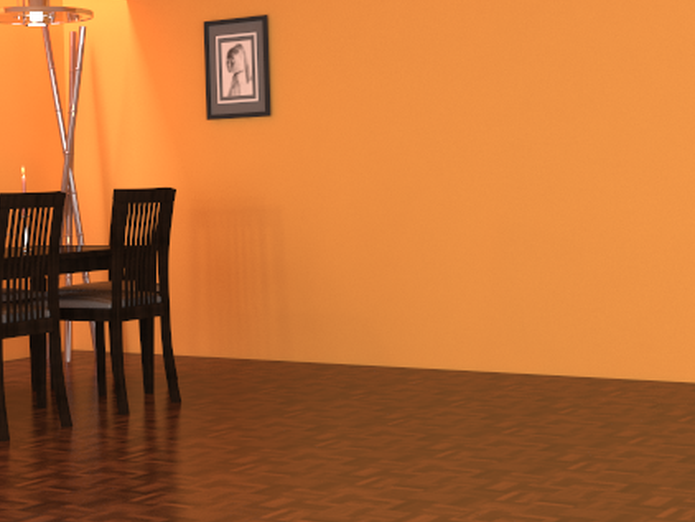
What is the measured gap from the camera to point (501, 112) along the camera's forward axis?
5940 mm

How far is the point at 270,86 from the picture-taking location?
6565mm

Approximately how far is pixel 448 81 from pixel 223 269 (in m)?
1.46

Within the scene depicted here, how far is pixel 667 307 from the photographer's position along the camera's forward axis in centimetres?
561

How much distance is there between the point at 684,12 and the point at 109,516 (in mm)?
3068

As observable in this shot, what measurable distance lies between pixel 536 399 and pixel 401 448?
102 centimetres

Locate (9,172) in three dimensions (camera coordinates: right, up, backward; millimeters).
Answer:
(-1616, 425, -6943)

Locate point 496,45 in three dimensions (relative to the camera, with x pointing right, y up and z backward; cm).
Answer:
(61, 88, -593)

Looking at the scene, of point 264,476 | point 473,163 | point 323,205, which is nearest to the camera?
point 264,476

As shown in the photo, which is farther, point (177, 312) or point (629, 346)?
point (177, 312)

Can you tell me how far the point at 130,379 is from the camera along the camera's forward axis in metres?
6.14

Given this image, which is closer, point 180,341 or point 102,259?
point 102,259

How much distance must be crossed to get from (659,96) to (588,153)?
364 millimetres

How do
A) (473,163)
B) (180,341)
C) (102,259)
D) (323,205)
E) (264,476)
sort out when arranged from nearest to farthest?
1. (264,476)
2. (102,259)
3. (473,163)
4. (323,205)
5. (180,341)

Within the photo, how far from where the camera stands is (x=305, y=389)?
5.70 meters

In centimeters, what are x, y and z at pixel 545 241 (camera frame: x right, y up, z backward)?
(80, 8, -587)

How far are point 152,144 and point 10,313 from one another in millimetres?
2285

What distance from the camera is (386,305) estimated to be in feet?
20.7

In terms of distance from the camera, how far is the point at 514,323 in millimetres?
5972

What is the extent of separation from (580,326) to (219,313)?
1.81 meters

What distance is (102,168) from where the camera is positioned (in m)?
7.15

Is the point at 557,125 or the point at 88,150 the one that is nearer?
the point at 557,125

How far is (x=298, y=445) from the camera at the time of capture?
451 centimetres
